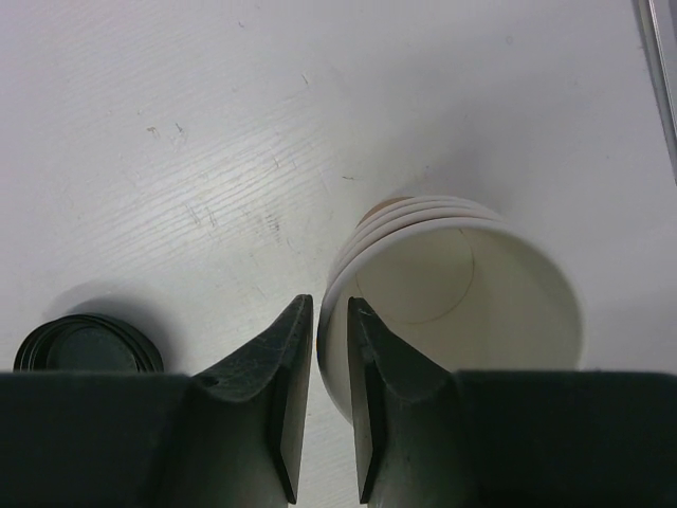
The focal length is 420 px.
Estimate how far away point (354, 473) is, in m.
0.307
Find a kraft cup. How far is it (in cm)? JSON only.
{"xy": [467, 288], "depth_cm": 20.1}
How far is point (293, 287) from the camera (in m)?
0.269
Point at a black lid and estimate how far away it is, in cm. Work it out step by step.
Location: (97, 343)
Opposite edges: (24, 342), (152, 343)
Apparent size = √((152 − 24)² + (343 − 342)²) = 128 px
Actual size ≈ 7.6 cm
Distance = focal length × actual size ÷ apparent size = 420 × 7.6 ÷ 128 = 24.9 cm
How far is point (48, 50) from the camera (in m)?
0.234
